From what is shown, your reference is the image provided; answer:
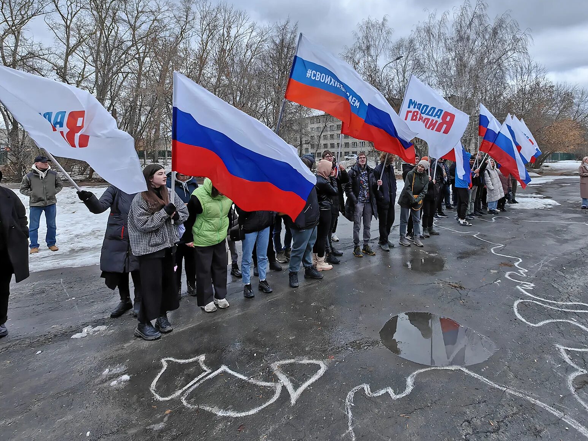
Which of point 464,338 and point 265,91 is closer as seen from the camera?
point 464,338

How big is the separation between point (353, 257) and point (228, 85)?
22.9 metres

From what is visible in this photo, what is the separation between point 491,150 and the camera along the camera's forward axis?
9422 millimetres

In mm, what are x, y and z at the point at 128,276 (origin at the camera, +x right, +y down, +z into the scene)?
(-2133, 724, 4385)

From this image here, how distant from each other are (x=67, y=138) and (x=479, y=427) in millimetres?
3968

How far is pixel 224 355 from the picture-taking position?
328 cm

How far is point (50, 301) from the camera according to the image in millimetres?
4531

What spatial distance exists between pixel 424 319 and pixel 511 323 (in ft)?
3.07

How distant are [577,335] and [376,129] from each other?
3610 mm

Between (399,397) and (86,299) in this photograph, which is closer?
(399,397)

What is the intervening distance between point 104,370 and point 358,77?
4870 mm

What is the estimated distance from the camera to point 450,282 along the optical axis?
527cm

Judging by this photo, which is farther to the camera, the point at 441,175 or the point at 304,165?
the point at 441,175

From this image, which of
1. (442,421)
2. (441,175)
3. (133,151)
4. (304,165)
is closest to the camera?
(442,421)

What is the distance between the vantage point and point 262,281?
16.2ft

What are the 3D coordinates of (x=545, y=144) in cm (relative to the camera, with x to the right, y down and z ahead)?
(2329, -703, 3311)

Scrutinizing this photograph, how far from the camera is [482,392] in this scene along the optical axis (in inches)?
109

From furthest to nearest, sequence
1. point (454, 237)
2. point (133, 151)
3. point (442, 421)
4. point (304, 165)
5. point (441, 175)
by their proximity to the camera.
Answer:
1. point (441, 175)
2. point (454, 237)
3. point (304, 165)
4. point (133, 151)
5. point (442, 421)

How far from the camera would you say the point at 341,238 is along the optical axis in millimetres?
8373

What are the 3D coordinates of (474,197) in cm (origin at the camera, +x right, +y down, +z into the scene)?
(561, -71, 1105)

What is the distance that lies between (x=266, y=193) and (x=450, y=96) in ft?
84.0

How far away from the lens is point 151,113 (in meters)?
22.7

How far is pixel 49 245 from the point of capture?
707 centimetres
